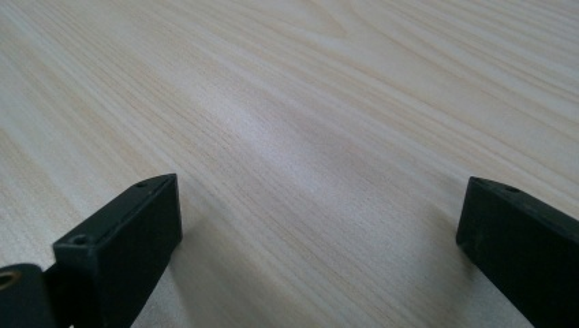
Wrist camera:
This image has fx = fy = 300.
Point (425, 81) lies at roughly 13 centimeters from the camera.
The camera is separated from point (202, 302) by 9 centimeters.
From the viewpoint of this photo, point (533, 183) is 11 centimeters away.
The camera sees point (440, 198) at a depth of 10 centimeters.
